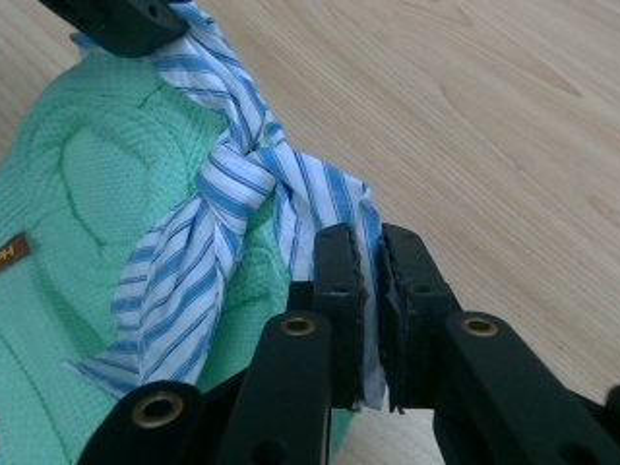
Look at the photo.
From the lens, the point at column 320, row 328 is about 6.6 cm away.
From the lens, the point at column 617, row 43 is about 23.0 cm away.
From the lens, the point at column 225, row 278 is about 10.1 cm away.
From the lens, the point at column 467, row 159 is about 19.7 cm away.
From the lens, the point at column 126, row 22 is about 11.5 cm away.
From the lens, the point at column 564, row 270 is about 17.5 cm away.
